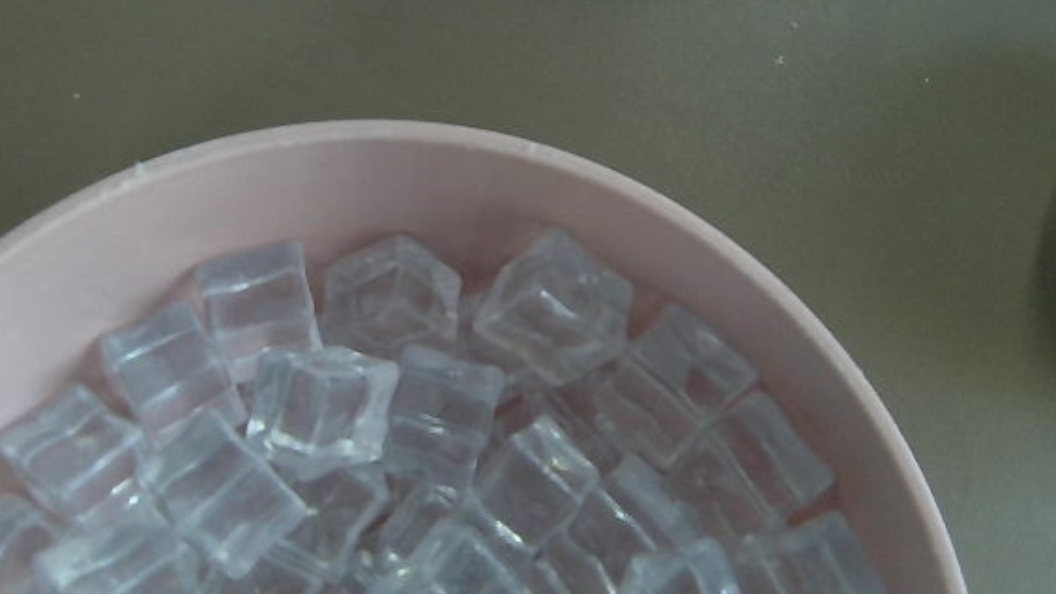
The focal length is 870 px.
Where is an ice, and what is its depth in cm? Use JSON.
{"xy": [163, 362], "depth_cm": 17.8}
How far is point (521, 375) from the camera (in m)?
0.184
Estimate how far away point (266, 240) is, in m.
0.181
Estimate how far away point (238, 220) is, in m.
0.171
